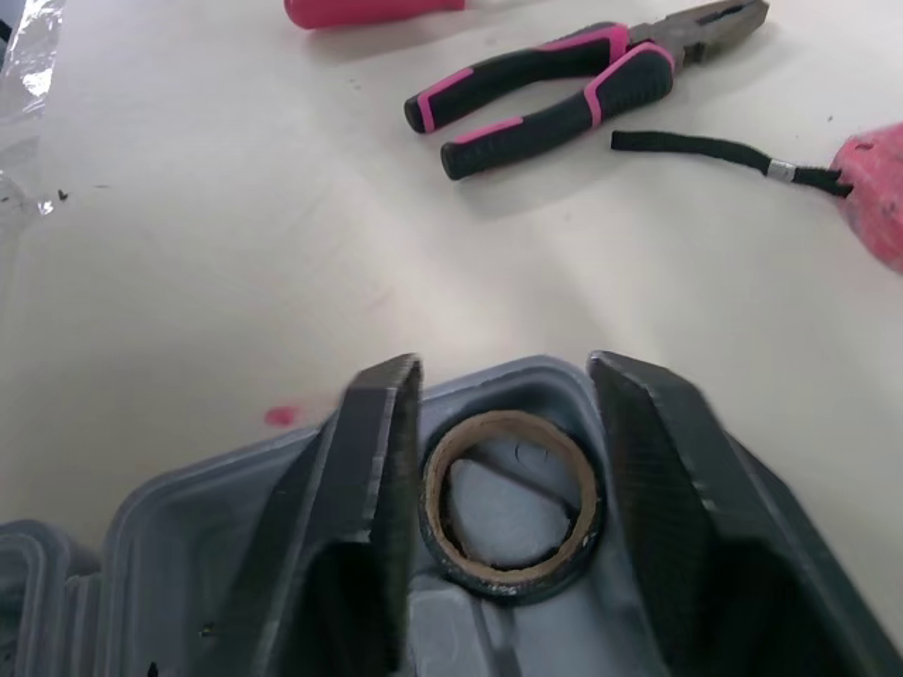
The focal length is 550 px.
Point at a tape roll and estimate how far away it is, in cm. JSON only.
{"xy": [531, 584], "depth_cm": 11.4}
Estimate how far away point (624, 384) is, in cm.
8.1
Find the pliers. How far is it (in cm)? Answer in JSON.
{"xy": [635, 62], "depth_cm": 19.4}
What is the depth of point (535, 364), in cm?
13.2
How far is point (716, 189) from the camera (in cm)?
18.9
